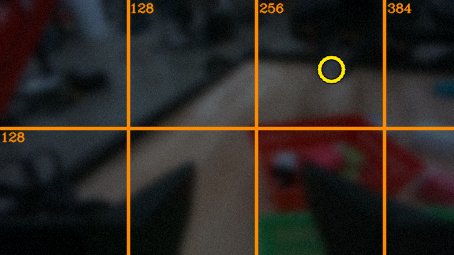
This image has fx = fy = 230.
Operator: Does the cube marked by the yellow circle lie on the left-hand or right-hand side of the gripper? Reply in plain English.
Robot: I'm going with right.
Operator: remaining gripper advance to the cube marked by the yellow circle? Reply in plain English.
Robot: Roughly 258 millimeters ahead of the tips.
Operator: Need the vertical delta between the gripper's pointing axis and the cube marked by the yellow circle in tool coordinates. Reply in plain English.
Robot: Offset is 24 millimeters up.
